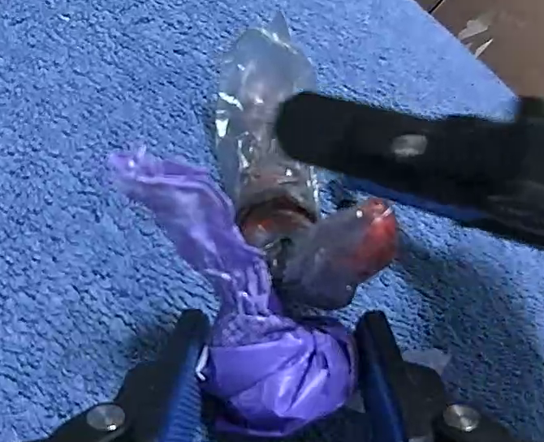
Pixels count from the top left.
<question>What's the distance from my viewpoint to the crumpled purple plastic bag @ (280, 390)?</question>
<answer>10.2 cm</answer>
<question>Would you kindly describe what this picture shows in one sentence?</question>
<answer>A crumpled purple plastic bag sits between two dark gripper fingers on a blue textured surface, with clear, partly reddish plastic items behind it and a black elongated object reaching in from the right.</answer>
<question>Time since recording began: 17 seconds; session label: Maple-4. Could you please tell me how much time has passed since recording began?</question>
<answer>17 seconds.</answer>
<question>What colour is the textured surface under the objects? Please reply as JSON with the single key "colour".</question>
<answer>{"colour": "blue"}</answer>
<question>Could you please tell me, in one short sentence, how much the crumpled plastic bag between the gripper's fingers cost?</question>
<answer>I'm afraid the photo can't tell me what the bag cost.</answer>
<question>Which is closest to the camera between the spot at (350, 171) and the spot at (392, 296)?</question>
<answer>the spot at (350, 171)</answer>
